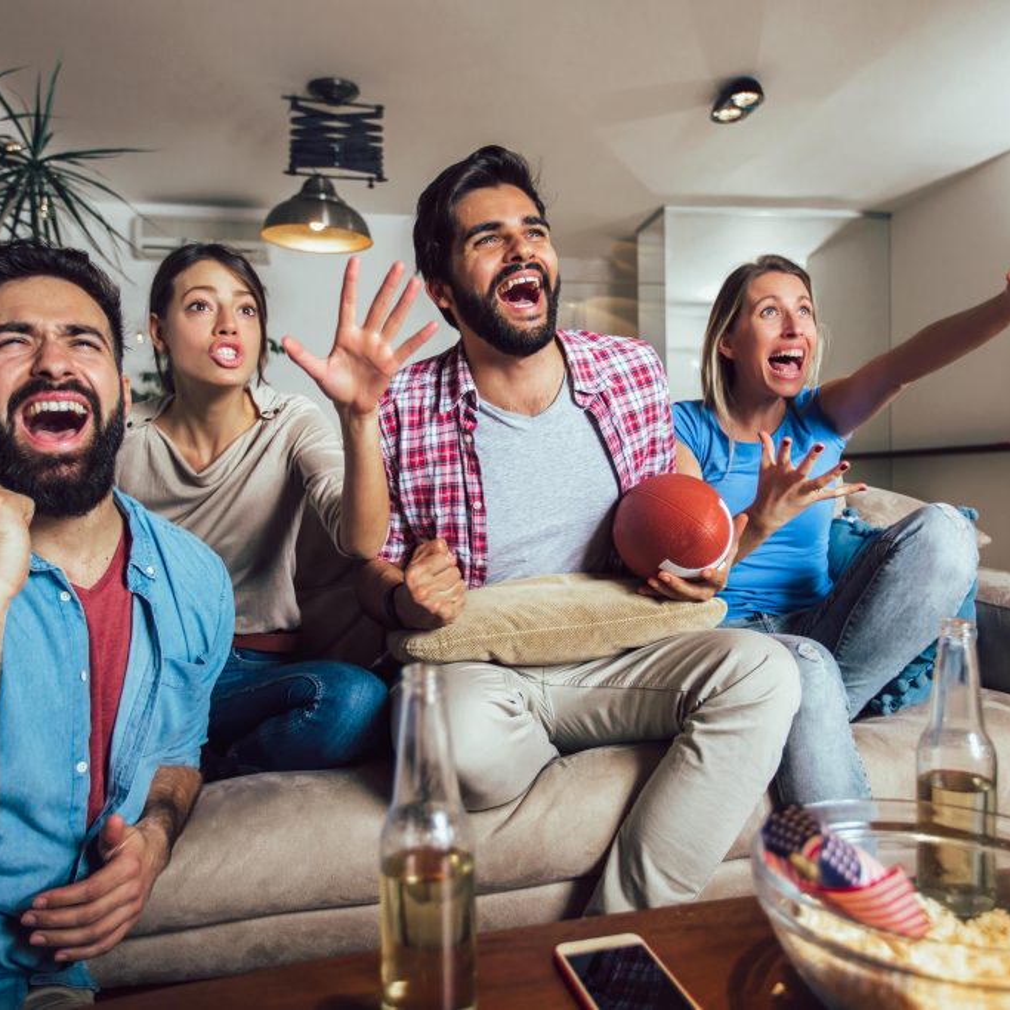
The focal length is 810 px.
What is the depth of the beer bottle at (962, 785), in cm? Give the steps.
Edges: (958, 619), (956, 914)
Actual size ≈ 31.5 cm
Apparent size = √((958 − 956)² + (914 − 619)²) = 295 px
Distance = focal length × actual size / apparent size = 810 × 31.5 / 295 = 86.5 cm
